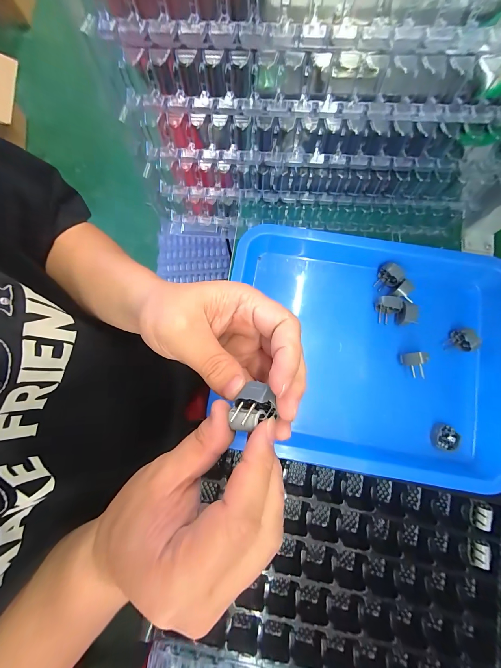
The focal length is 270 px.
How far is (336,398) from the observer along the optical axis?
330mm

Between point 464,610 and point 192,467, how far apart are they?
0.333 metres

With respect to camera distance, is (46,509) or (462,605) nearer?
(46,509)

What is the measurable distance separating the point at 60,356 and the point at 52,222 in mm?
145

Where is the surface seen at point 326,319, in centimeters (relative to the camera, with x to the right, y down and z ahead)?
(9.5, -1.8, 34.3)

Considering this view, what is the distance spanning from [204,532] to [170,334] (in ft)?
0.343

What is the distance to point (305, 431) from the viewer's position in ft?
1.050

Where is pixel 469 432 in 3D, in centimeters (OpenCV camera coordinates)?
(24.8, 11.2, 30.9)

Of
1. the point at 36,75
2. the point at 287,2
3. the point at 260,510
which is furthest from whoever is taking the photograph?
the point at 36,75

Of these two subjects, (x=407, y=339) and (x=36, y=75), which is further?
(x=36, y=75)

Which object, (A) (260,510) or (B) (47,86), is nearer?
(A) (260,510)

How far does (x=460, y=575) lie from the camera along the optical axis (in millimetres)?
274

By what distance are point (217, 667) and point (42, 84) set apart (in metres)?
2.157

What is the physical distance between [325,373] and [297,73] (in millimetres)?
292

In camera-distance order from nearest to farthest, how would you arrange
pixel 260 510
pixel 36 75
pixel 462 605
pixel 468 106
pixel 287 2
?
pixel 260 510 < pixel 287 2 < pixel 468 106 < pixel 462 605 < pixel 36 75

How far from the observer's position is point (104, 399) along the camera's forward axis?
0.893ft

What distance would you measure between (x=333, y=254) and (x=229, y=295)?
0.705 ft

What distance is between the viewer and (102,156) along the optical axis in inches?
60.47

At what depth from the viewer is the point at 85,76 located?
132.0 centimetres

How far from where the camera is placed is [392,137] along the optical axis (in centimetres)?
24.5

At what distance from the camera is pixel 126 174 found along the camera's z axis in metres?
1.561

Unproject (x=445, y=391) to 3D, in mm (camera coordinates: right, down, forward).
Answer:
(231, 69, 324)

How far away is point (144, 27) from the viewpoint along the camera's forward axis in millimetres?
183
